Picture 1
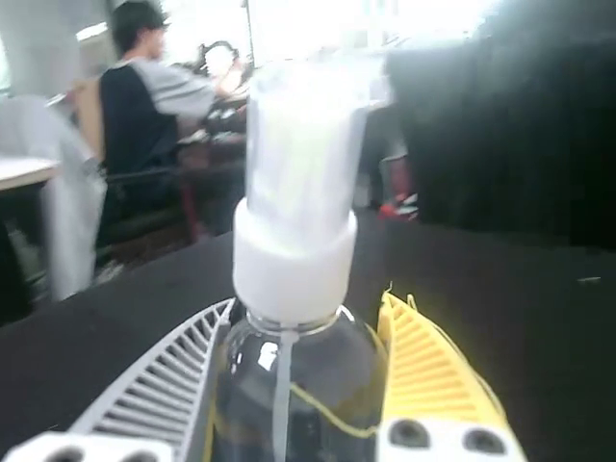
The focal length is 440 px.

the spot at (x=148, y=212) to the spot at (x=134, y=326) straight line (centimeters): 126.4
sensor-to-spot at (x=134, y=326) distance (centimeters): 31.1
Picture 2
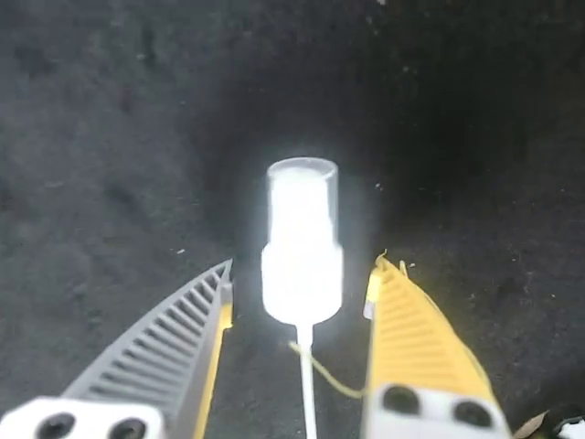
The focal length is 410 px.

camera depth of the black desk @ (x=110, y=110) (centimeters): 10.4
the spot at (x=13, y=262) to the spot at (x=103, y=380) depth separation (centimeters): 4.1
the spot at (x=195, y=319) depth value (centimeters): 10.3
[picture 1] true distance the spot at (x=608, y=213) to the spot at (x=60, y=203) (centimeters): 126.1
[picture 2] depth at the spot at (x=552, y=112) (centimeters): 11.6
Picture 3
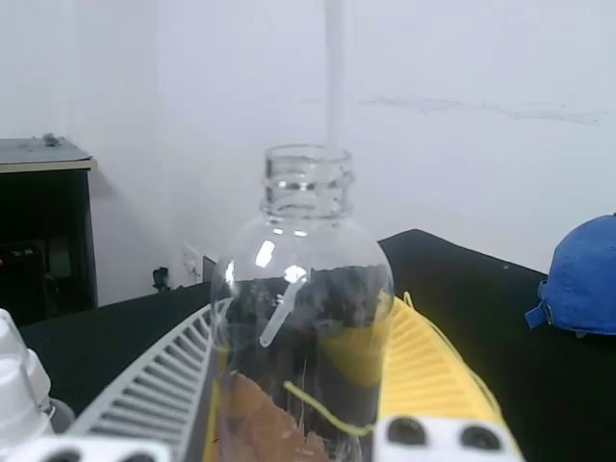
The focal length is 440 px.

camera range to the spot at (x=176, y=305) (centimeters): 48.8
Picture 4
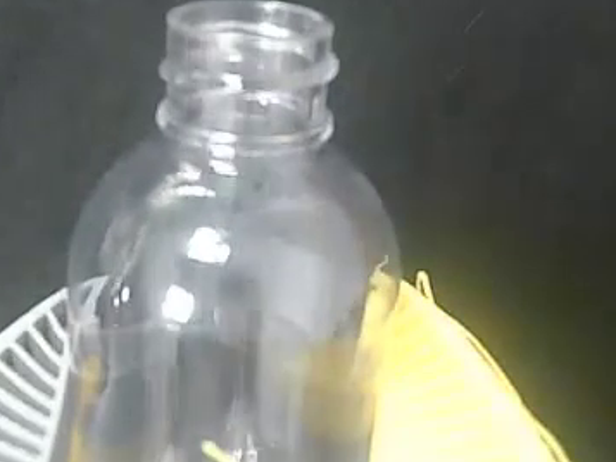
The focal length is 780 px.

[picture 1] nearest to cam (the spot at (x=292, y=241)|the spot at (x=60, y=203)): spot at (x=292, y=241)
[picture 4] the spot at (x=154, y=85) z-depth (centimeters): 18.9
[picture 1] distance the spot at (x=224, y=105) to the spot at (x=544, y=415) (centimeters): 161.4
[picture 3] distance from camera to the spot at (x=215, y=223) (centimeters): 151.5
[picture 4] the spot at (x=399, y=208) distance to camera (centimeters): 18.9
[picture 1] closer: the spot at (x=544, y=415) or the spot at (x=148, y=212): spot at (x=544, y=415)
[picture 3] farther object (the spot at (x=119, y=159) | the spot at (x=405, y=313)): spot at (x=119, y=159)
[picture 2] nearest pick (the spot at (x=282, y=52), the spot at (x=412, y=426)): spot at (x=412, y=426)
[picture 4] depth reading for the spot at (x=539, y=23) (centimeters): 18.6
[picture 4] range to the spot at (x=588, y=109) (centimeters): 18.7
